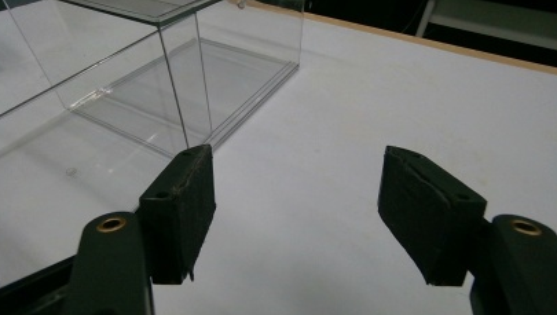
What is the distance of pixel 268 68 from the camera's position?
0.274m

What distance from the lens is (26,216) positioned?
19.3 cm

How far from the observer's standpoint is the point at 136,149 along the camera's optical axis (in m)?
0.241

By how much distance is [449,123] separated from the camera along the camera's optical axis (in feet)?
0.925

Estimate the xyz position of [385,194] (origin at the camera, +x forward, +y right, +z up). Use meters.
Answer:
(0.098, 0.035, -0.012)

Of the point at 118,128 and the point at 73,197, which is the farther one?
the point at 118,128

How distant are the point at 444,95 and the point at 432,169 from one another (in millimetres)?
274

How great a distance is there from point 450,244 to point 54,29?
0.268 meters

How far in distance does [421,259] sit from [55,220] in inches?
8.54

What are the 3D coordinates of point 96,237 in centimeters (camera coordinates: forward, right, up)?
(6.2, -3.8, -1.7)

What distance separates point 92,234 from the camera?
0.205 ft

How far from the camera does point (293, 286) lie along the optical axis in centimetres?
16.9

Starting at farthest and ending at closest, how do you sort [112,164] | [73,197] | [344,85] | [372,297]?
[344,85] > [112,164] > [73,197] > [372,297]

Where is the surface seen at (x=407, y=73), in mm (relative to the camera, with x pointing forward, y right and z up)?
(344, 148, 96)

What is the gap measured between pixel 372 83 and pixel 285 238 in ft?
0.703

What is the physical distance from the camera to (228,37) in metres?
0.205

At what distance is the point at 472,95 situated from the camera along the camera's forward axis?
0.316m

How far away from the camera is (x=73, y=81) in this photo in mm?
250

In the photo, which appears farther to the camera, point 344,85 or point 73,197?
point 344,85

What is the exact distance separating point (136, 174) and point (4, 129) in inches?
5.47

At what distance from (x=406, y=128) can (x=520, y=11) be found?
1.550 meters

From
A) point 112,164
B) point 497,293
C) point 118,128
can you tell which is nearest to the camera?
point 497,293

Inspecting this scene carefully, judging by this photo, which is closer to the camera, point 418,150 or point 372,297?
point 372,297
